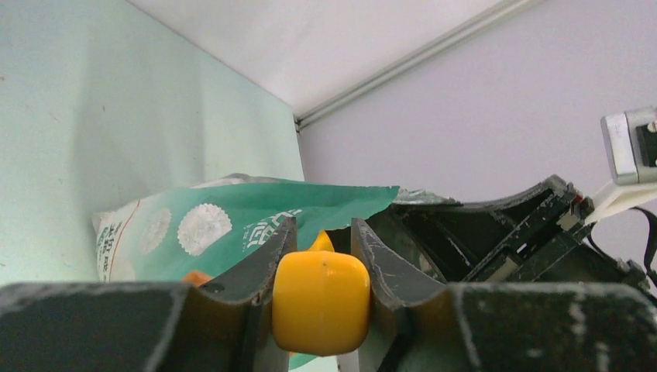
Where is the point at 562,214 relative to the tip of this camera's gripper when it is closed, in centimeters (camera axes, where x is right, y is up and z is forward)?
(14.1, 0.2, 5.0)

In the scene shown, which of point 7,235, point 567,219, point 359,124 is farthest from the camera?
point 359,124

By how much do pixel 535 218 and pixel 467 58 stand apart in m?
0.681

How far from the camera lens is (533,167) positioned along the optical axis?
2.153ft

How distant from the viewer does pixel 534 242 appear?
210 millimetres

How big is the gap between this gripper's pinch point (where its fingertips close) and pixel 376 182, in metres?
0.695

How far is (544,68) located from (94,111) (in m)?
0.814

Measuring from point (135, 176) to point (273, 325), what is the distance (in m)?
0.475

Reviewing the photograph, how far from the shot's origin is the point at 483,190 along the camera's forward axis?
0.697 m

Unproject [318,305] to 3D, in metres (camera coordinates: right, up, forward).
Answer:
(-0.003, -0.028, 0.078)

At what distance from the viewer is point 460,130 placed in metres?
0.750

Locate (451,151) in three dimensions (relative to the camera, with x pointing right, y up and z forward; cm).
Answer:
(27.2, 7.8, 75.1)

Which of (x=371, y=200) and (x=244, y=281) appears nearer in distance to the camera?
(x=244, y=281)

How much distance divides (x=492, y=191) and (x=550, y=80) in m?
0.253

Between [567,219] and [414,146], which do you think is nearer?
[567,219]

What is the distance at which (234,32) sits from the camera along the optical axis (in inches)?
26.64

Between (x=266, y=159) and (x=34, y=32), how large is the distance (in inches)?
16.79

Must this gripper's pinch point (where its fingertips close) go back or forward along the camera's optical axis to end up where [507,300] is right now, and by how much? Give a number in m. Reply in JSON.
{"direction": "back", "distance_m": 0.111}

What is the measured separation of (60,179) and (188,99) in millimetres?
277

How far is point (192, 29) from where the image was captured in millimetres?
650

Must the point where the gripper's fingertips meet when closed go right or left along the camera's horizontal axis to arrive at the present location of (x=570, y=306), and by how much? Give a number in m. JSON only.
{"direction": "right", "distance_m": 0.026}

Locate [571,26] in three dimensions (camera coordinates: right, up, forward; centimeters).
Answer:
(49.1, 32.6, 67.3)

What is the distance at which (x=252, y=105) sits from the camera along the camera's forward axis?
77.8cm

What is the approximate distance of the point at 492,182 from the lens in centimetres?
69.1

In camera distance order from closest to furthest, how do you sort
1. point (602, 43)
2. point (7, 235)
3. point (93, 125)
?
1. point (7, 235)
2. point (93, 125)
3. point (602, 43)

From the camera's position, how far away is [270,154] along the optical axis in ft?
2.530
